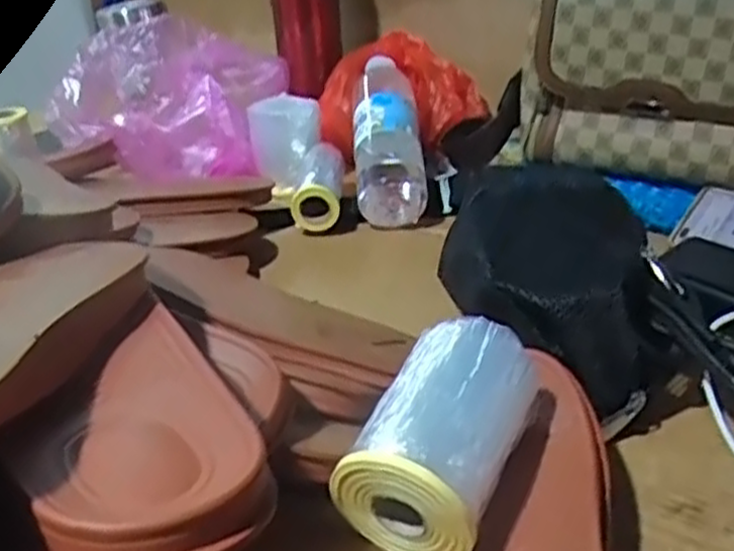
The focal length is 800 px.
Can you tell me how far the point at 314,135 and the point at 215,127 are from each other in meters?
0.10

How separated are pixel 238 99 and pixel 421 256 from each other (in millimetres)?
324

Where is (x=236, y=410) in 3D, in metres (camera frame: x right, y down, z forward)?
(-0.046, 0.047, 0.280)

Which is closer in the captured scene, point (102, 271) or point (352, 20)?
point (102, 271)

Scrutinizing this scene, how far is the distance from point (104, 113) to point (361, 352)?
0.44m

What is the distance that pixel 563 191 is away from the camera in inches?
22.56

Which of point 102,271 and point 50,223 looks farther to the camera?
point 50,223

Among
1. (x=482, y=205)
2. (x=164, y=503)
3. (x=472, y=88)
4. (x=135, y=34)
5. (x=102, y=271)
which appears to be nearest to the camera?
(x=164, y=503)

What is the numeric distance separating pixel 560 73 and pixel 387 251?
0.22 metres

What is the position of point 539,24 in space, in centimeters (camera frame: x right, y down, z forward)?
(15.1, -21.9, 69.8)

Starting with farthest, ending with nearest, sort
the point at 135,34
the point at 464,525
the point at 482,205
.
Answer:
1. the point at 135,34
2. the point at 482,205
3. the point at 464,525

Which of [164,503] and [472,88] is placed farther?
[472,88]

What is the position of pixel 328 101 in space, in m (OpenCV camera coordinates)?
(-0.039, -0.179, 0.824)

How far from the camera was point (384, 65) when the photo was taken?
80.6 cm

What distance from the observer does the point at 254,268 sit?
25.75 inches

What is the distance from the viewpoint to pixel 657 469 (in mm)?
434

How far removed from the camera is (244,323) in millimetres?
496

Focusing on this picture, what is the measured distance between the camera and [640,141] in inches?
27.25

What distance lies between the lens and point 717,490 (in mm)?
420

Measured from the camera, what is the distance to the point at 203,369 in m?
0.31

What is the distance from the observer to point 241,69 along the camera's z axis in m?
0.83

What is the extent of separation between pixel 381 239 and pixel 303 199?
0.253 ft

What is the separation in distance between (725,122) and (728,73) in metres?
0.06
